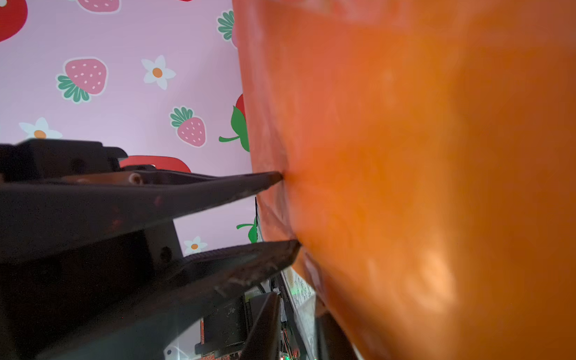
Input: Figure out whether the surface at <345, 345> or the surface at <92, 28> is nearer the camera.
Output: surface at <345, 345>
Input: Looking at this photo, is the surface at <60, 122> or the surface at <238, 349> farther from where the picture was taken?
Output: surface at <60, 122>
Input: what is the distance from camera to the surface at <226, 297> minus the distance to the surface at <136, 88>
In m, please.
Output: -0.427
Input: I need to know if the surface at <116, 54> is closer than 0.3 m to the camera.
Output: nope
